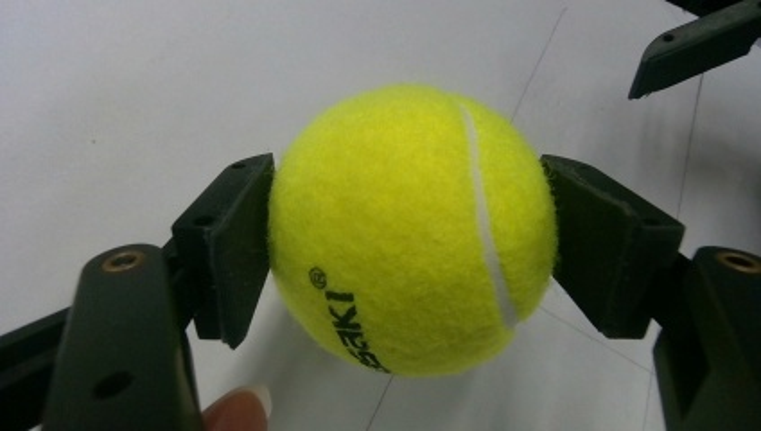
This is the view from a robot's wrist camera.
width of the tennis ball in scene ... 6.4 cm
